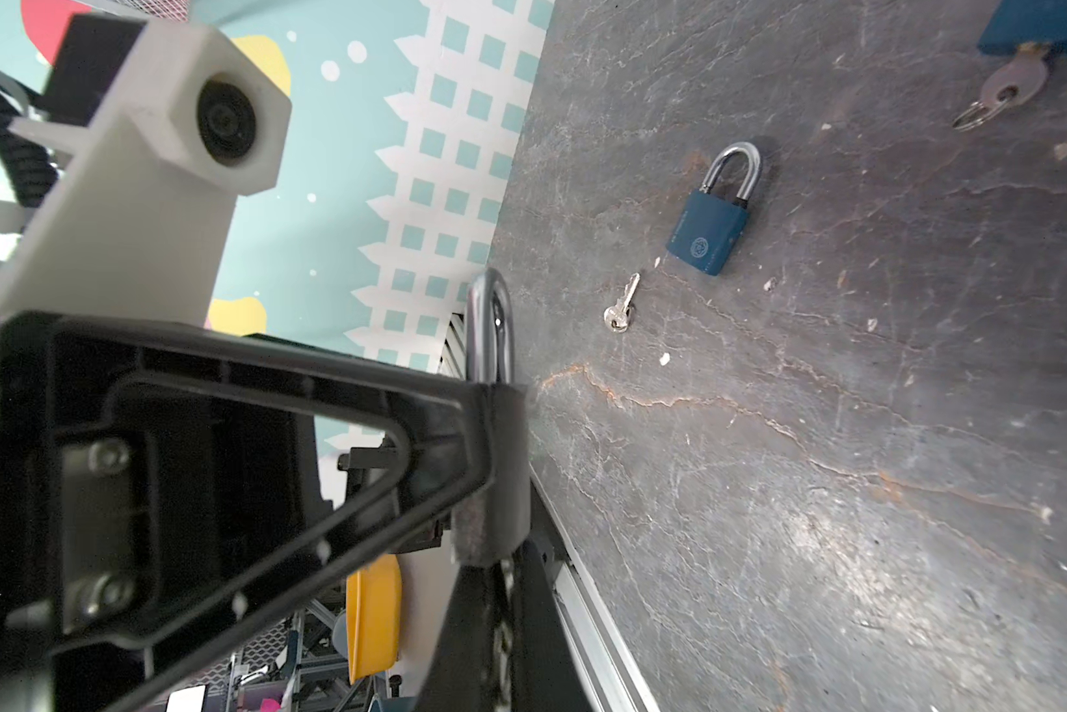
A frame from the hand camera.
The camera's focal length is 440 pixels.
**Question:** how wide would u say the large blue padlock @ [710, 225] is
Use centimetres. Answer in JSON.
**Answer:** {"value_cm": 3.2}

**Question:** How far away from the viewer does the metal key @ [619, 312] sit (centimetres)? Answer in JSON.
**Answer:** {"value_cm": 30.6}

**Question:** How far is the large blue padlock @ [710, 225] from the metal key @ [619, 312] (centimetres)? Answer in JSON.
**Answer:** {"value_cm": 9.0}

